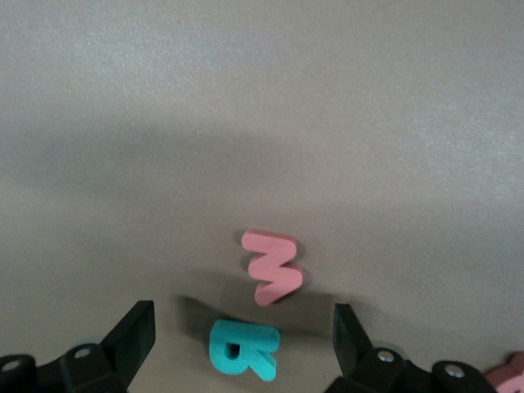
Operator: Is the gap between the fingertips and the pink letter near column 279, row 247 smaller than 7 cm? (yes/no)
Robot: yes
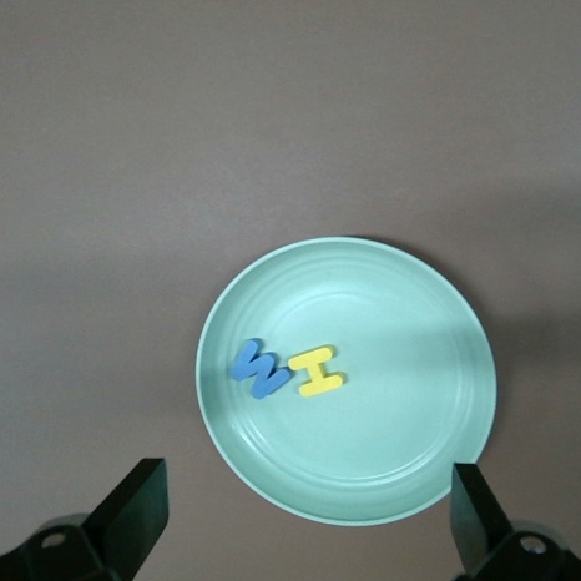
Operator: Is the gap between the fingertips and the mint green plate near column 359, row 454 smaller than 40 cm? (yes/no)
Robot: yes
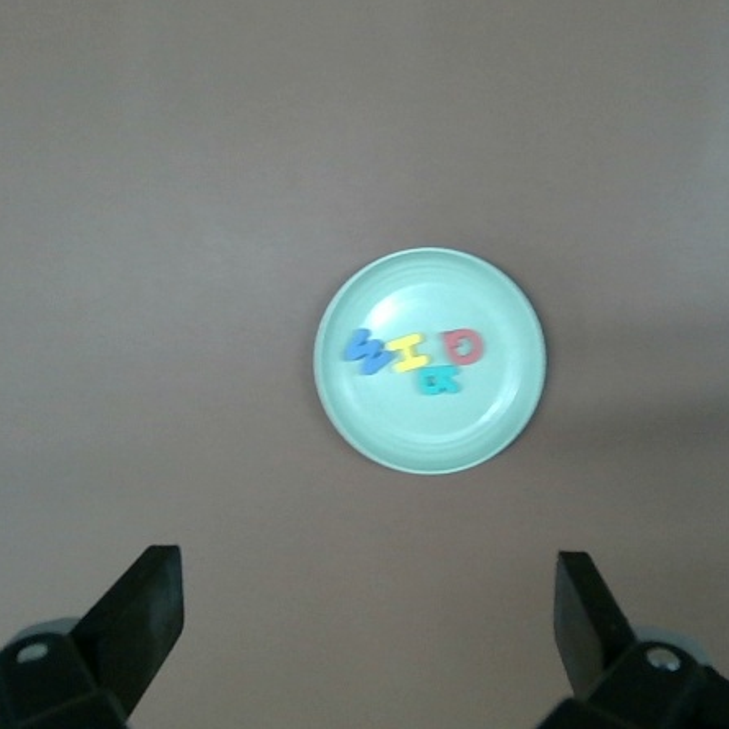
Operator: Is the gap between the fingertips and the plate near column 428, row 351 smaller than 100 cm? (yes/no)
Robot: yes
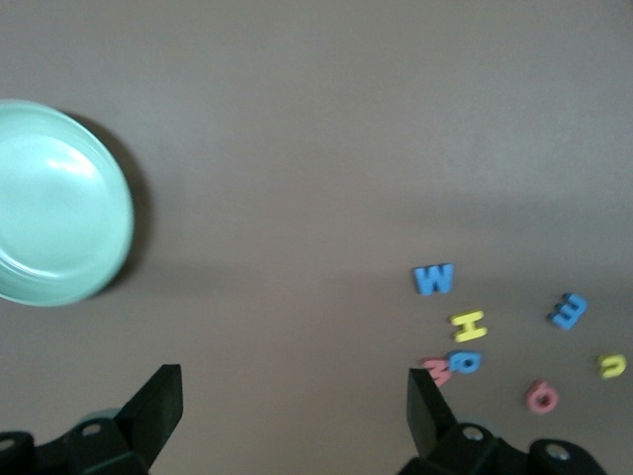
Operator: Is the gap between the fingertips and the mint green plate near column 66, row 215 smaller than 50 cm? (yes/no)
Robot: yes
